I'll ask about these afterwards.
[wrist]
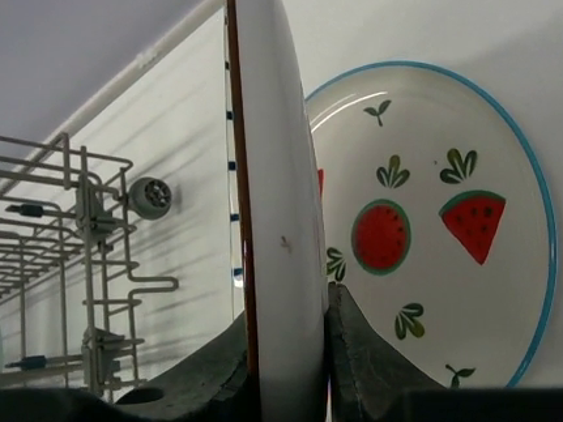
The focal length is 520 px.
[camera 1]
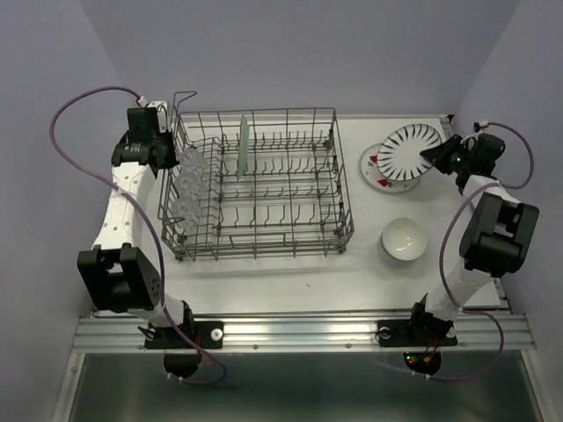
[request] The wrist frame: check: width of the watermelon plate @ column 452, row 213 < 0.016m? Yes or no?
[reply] no
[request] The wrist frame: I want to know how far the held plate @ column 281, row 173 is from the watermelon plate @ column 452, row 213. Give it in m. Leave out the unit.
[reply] 0.180
